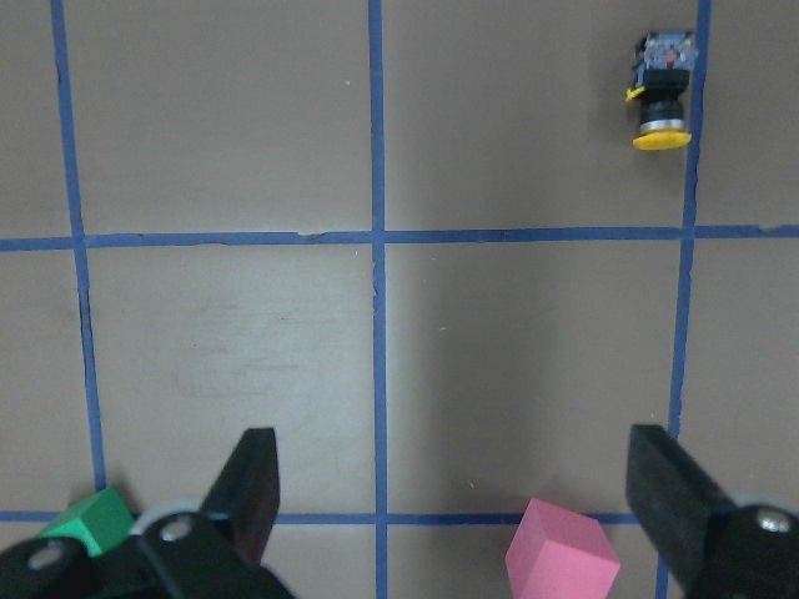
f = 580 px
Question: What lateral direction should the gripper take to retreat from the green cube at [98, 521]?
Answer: right

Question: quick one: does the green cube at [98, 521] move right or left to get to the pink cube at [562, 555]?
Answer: right

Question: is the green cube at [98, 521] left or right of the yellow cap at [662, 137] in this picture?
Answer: left

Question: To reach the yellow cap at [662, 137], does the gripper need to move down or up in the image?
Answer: up

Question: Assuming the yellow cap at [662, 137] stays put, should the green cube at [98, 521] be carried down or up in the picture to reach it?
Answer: up

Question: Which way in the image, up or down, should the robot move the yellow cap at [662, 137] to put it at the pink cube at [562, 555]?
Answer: down

